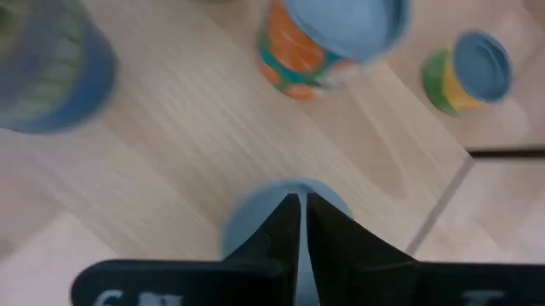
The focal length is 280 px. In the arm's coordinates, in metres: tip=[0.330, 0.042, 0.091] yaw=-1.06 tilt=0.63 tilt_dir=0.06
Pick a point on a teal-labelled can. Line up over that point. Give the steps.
Teal-labelled can: pixel (57, 63)
Where the gripper would land: (262, 207)
Gap right in the picture ≈ -0.092 m
Gap up in the picture ≈ 0.049 m
Picture right, in the arm's axes = (cos(yaw), sin(yaw)) = (cos(-1.06), sin(-1.06)) = (0.489, -0.872)
Picture up, in the arm's axes = (-sin(yaw), cos(yaw)) = (0.872, 0.489)
Move = gap right · picture right + gap up · picture up = -0.092 · (0.489, -0.872) + 0.049 · (0.872, 0.489) = (-0.002, 0.104) m
Target = tip + move = (0.330, 0.042) + (-0.002, 0.104) = (0.328, 0.146) m
Length of the move = √((-0.002)² + 0.104²) = 0.104 m
Lined up already (within 0.02 m)? 0.104 ≥ 0.02, so no
